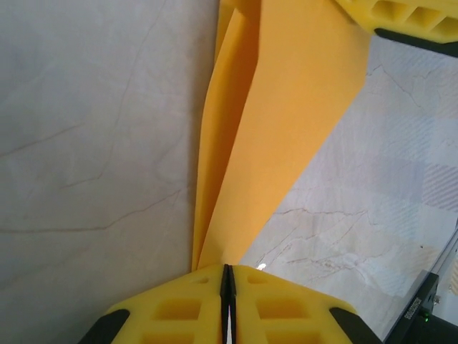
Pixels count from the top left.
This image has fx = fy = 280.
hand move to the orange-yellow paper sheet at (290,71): 2.2 cm right, 6.1 cm up, 3.7 cm forward
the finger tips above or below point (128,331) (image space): above
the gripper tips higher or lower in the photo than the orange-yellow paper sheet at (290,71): lower
